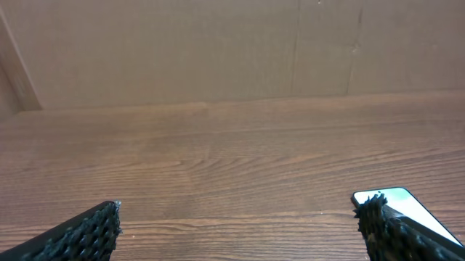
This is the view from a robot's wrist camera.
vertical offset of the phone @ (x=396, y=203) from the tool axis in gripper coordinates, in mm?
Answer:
137 millimeters down
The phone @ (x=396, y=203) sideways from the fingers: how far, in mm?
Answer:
203 millimeters to the right
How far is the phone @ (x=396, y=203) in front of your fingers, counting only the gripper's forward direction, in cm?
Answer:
Around 15.2 centimeters
